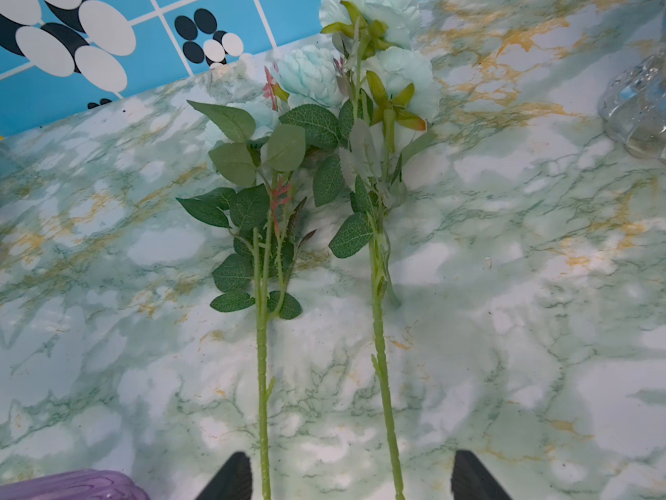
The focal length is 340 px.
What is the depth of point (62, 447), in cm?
25.4
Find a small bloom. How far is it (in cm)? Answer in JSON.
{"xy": [308, 74], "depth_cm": 27.2}
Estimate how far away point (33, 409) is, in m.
0.28
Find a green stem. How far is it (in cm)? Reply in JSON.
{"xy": [379, 282], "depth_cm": 21.8}
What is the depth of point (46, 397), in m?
0.28
